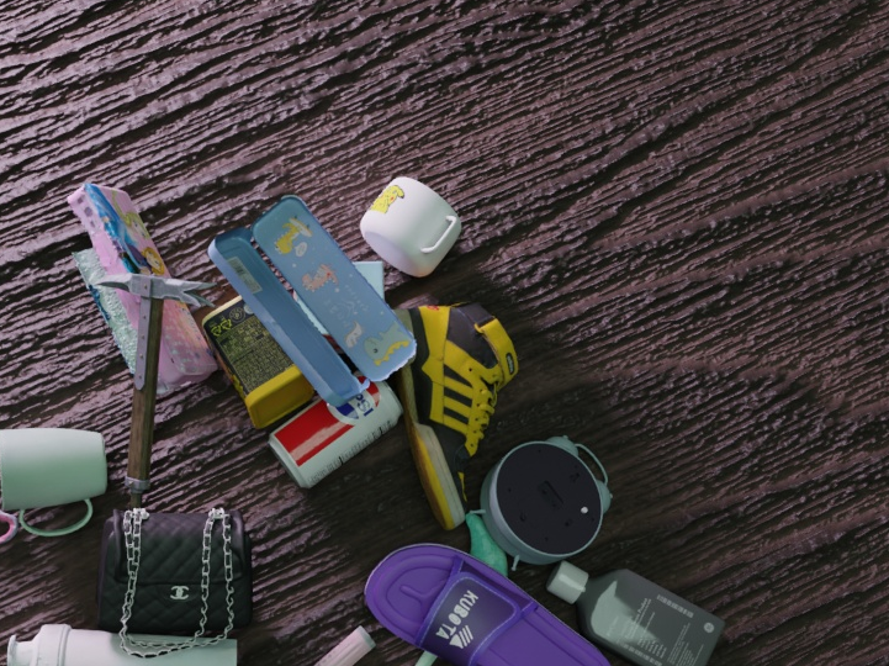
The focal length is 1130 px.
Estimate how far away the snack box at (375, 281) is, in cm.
118.4
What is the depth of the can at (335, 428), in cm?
117.6
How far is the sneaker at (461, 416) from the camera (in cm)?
117.3
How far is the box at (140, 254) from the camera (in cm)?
119.5
